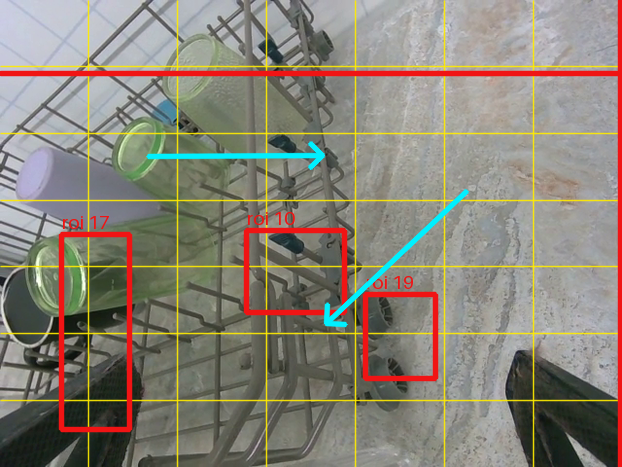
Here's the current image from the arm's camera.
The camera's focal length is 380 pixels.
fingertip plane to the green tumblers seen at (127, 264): 19.7 cm.
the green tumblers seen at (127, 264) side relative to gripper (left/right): Left.
